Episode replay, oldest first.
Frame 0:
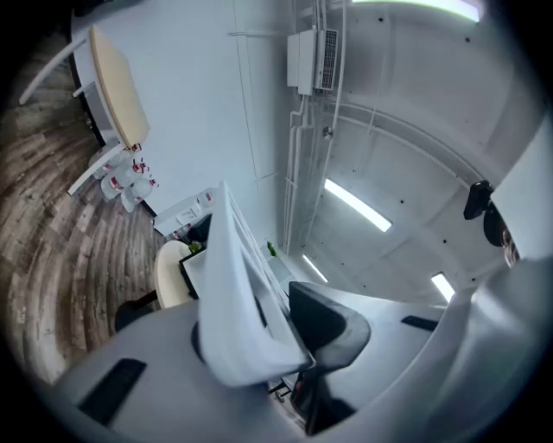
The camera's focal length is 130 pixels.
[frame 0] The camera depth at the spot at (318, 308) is 7.2 cm.
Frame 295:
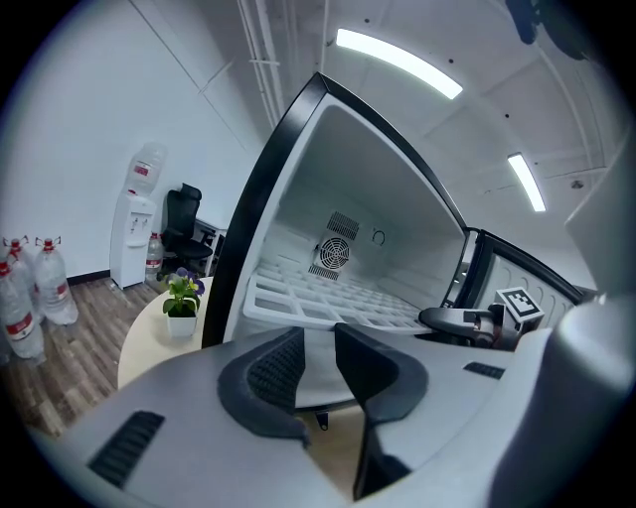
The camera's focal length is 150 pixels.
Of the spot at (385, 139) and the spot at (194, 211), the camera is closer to the spot at (385, 139).
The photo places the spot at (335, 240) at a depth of 37.3 cm.
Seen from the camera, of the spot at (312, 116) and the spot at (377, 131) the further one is the spot at (377, 131).
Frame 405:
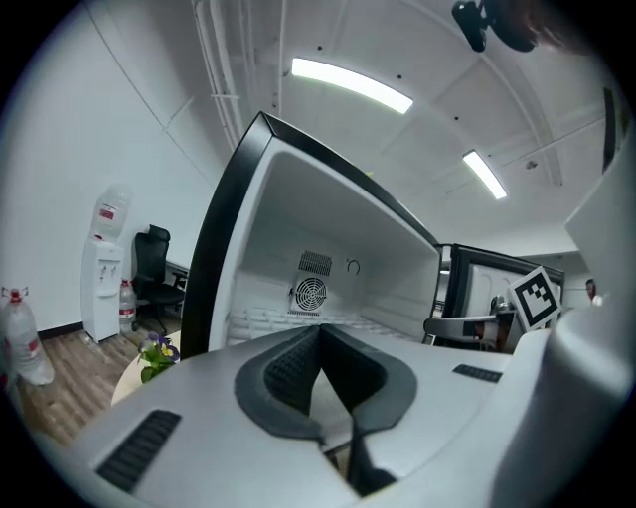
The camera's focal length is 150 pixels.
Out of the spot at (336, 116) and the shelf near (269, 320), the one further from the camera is the spot at (336, 116).
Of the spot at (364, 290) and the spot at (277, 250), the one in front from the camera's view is the spot at (277, 250).
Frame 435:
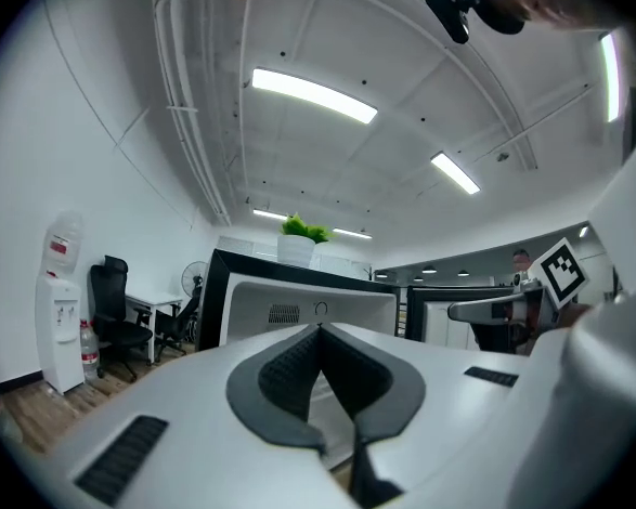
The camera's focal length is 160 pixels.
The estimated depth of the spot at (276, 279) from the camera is 20.0 cm.
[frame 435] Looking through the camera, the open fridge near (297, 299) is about 44.7 cm away.
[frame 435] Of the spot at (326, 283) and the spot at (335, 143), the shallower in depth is the spot at (326, 283).
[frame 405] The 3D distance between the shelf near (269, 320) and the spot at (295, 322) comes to 6.7 cm.
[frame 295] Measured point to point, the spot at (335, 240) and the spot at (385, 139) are 25.7 cm apart.
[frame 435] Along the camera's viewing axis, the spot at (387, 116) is 195.8 cm out.
